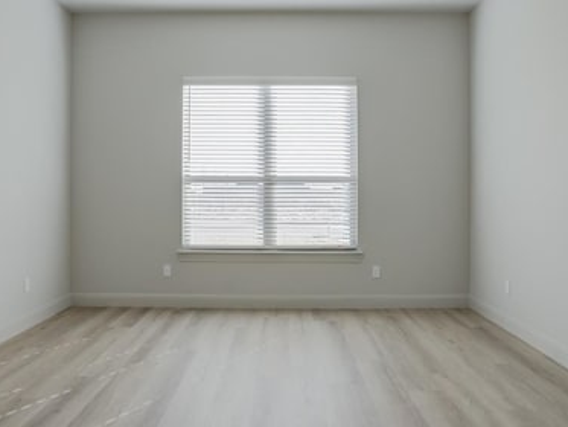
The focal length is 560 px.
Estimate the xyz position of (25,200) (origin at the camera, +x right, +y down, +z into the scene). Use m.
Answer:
(-2.09, -0.11, 4.53)

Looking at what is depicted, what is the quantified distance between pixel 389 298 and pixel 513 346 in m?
1.49

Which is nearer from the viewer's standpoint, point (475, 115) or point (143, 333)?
point (143, 333)

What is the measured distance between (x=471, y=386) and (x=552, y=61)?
2.23 metres

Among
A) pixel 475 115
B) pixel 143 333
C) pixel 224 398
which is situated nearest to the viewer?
pixel 224 398

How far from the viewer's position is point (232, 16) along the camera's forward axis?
17.7ft

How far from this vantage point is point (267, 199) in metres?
5.49

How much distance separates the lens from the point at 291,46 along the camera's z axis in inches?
213

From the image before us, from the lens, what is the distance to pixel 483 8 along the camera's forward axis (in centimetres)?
505

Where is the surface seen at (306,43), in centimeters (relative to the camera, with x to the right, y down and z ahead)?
(22, -165, 542)

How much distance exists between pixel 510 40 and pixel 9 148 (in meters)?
4.02

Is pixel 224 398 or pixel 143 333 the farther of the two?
pixel 143 333

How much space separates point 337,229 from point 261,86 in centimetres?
158

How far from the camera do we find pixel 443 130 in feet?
17.9

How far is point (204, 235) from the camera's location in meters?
5.50

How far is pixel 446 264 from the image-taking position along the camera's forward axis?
216 inches

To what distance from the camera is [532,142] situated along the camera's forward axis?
4.16 metres

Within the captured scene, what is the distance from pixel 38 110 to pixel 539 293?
4.23 metres

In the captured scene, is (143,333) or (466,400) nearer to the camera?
(466,400)

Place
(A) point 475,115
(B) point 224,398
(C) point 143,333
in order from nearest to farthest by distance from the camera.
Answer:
(B) point 224,398, (C) point 143,333, (A) point 475,115

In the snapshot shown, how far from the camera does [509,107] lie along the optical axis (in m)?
4.55

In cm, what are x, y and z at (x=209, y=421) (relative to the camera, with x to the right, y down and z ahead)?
(-36, 100, 277)

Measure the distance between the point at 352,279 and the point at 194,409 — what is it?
2.81m
